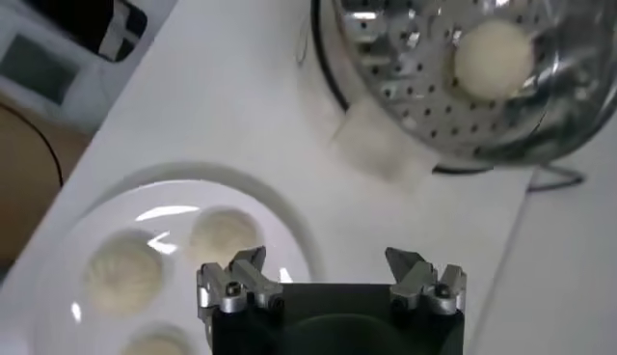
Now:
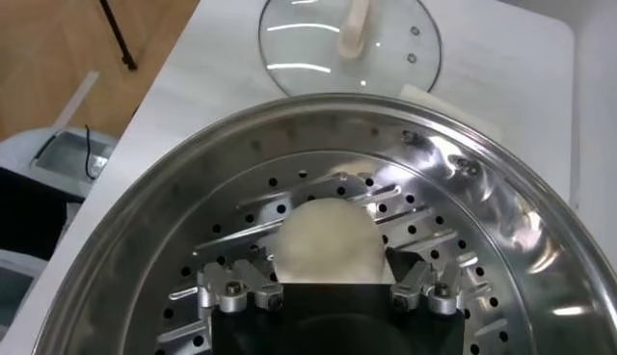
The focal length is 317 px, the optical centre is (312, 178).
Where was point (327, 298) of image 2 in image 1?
on the gripper
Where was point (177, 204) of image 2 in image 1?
out of view
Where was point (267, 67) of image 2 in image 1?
out of view
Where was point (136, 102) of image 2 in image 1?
out of view
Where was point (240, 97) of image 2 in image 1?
out of view
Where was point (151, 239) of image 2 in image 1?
out of view
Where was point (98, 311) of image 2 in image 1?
out of view
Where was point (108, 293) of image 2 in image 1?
out of view
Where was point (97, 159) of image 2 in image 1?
out of view
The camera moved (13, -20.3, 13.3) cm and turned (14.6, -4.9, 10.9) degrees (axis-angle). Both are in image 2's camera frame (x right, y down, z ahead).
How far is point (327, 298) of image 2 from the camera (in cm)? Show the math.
Match in image 1: it moves with the camera, so can't triangulate
Depth by eye ≈ 15.5 cm
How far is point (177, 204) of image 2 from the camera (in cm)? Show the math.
Match in image 1: out of view, so can't triangulate
Depth by eye ≈ 21.0 cm
